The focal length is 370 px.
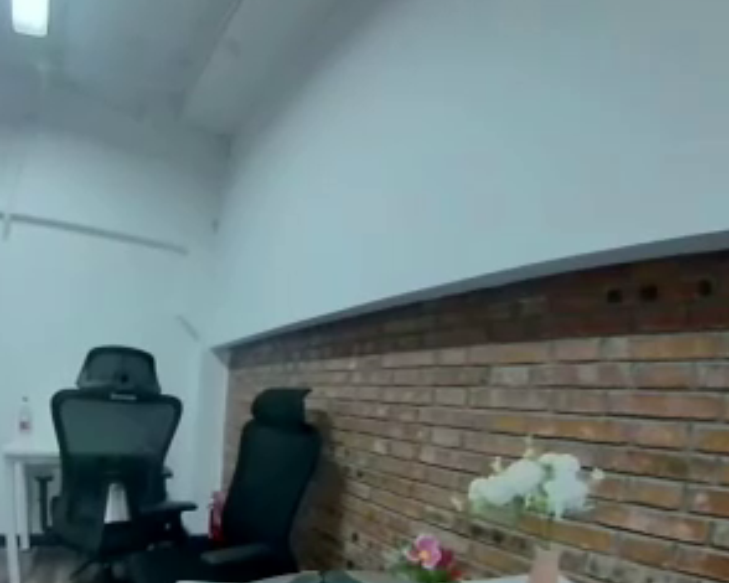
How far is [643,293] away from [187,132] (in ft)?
10.31

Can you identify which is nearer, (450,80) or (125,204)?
(450,80)

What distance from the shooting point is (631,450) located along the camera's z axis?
0.66 m

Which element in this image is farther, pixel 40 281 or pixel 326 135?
pixel 40 281

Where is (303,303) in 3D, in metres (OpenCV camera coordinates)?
(-0.247, 0.046, 1.542)

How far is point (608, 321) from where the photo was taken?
2.582 ft

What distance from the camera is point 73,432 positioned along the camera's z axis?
1112 mm

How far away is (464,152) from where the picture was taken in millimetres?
1046

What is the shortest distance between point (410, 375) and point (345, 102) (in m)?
1.19

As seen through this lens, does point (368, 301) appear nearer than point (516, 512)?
No

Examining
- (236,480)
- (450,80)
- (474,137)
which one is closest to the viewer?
(474,137)

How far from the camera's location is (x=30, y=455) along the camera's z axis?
50.83 inches

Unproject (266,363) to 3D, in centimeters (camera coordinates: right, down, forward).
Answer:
(-54.7, 39.2, 203.4)

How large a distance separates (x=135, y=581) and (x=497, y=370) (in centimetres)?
137.6

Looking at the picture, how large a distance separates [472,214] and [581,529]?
79.2cm

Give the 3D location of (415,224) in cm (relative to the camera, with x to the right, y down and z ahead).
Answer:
(14.9, -19.8, 113.6)

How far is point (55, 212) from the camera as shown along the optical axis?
2100 millimetres

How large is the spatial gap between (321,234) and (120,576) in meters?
1.85

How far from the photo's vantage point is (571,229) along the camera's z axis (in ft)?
2.51

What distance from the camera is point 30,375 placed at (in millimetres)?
1781

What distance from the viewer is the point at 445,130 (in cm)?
112.4

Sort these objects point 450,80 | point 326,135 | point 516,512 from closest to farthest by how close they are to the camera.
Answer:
point 516,512 → point 450,80 → point 326,135

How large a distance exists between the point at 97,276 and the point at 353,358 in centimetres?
193.1
